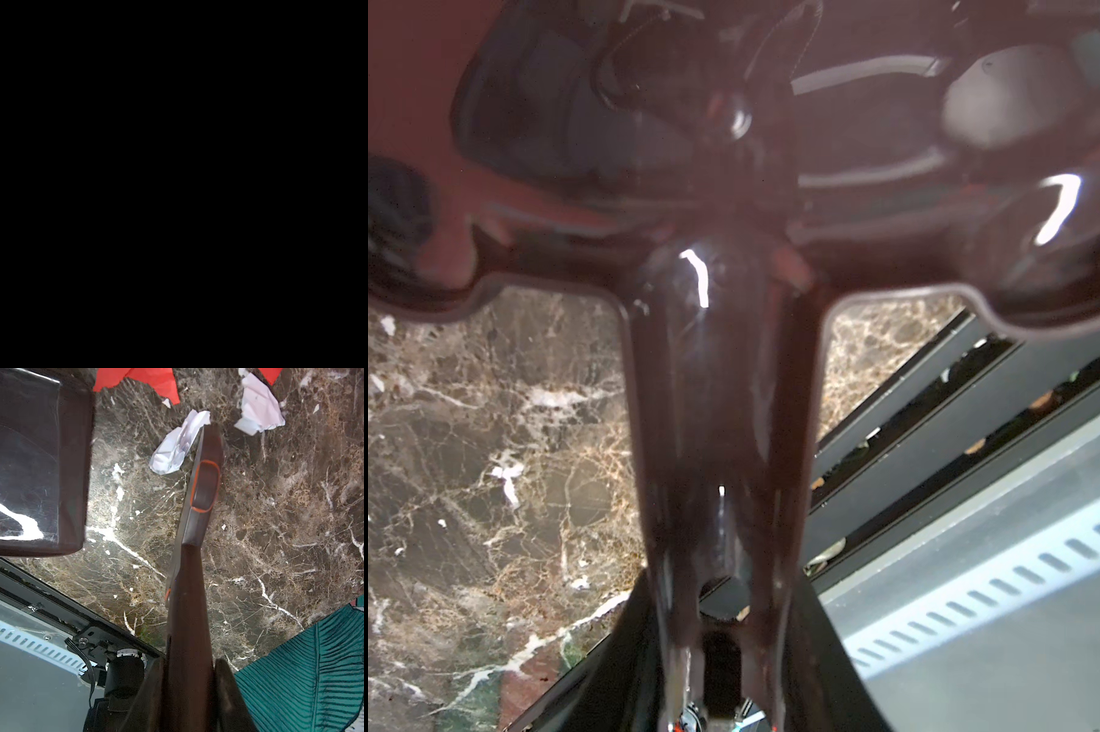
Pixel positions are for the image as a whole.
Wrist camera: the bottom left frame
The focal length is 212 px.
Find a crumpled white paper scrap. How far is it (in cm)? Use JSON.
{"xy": [174, 446], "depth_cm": 22.5}
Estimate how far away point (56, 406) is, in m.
0.193
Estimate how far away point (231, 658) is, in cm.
45.1
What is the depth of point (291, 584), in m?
0.369
